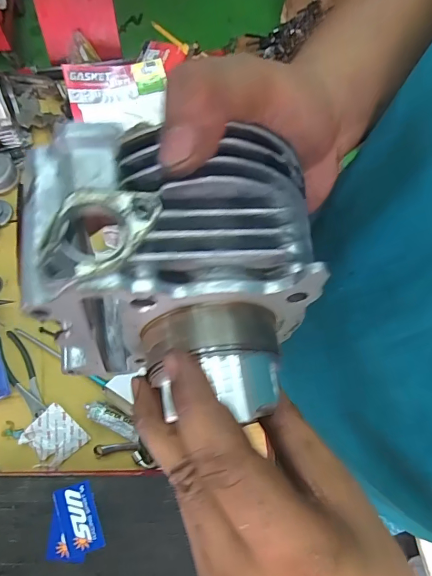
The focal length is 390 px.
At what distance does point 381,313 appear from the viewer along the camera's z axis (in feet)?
0.684

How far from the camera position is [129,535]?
1.274 ft

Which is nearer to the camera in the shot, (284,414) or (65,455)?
(284,414)

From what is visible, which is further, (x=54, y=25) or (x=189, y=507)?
(x=54, y=25)

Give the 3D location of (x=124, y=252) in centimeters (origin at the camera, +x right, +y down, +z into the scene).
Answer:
(-3.3, -1.0, 14.0)

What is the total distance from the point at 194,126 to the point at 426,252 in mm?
121

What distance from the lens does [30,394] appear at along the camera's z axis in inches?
23.74

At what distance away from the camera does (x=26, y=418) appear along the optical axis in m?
0.591

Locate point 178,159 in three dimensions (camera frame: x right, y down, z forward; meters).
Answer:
(-0.014, -0.043, 0.146)

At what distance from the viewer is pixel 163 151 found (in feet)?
0.491

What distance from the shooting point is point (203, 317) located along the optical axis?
6.03 inches

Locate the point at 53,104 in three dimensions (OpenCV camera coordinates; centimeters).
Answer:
(-33.2, -35.6, 84.2)

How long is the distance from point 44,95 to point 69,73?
9.6cm

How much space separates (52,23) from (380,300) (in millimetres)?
968

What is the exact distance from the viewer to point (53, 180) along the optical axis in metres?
0.163

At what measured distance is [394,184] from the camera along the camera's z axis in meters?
0.206

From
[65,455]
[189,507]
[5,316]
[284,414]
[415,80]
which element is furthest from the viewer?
[5,316]

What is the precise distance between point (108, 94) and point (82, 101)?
0.051 m

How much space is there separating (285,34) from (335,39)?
194.2 centimetres

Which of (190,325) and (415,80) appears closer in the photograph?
(190,325)

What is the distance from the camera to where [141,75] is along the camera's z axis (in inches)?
33.15

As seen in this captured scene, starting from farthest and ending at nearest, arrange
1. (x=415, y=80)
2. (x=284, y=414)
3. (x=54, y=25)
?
(x=54, y=25) > (x=415, y=80) > (x=284, y=414)

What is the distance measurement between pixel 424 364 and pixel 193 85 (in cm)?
15.5
